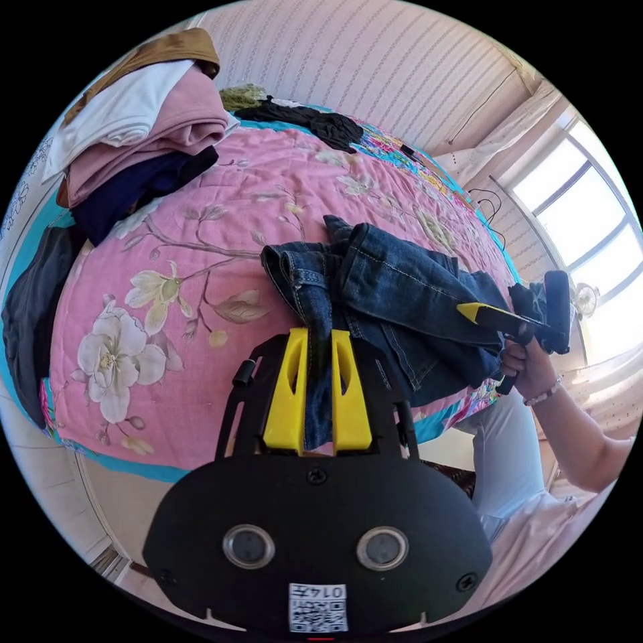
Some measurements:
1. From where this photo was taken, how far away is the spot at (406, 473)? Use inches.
I'd estimate 1.8 in.
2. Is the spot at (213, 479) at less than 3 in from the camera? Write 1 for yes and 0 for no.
1
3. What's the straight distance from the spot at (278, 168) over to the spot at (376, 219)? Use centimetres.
That's roughly 26.6 cm.
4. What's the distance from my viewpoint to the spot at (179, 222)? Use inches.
Around 8.6 in.
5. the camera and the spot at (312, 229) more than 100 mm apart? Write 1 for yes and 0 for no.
1
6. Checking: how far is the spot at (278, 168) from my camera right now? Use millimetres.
Depth: 343 mm.
